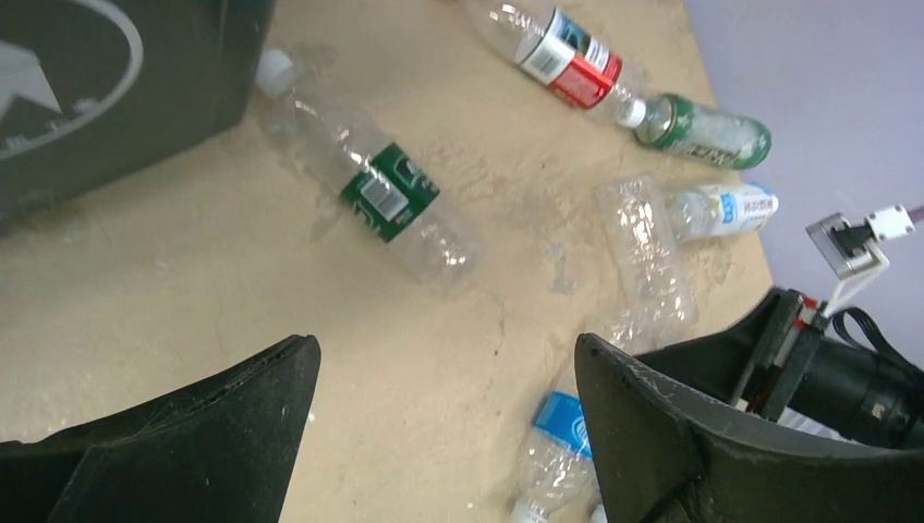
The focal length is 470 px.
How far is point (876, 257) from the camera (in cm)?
29.1
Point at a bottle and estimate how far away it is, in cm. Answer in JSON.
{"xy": [344, 151], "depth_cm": 35.1}
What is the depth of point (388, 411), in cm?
39.5
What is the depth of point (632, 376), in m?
0.103
